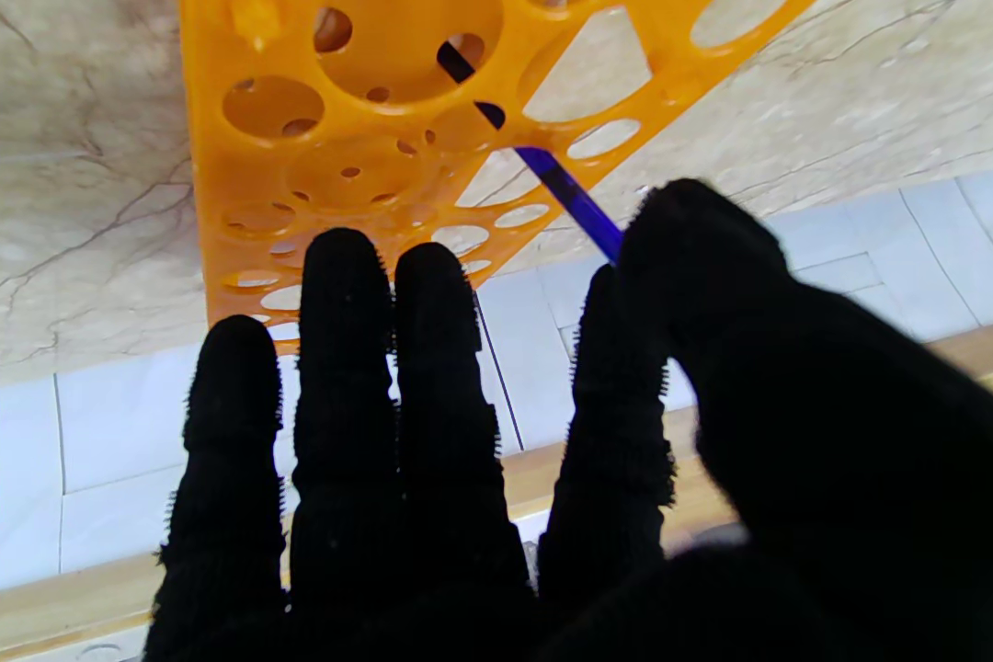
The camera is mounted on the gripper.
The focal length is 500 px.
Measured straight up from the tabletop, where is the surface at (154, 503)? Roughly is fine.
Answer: 0.10 m.
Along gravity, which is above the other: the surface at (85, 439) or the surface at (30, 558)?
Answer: The surface at (30, 558).
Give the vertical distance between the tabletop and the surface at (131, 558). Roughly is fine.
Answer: 0.13 m.
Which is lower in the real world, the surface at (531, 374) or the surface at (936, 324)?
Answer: The surface at (531, 374).
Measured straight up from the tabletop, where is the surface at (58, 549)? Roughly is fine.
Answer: 0.11 m.
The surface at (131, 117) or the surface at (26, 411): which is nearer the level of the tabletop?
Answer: The surface at (131, 117).
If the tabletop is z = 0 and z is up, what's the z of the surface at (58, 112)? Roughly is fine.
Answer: 0.00 m.
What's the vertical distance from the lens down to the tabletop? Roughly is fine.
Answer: 0.12 m.
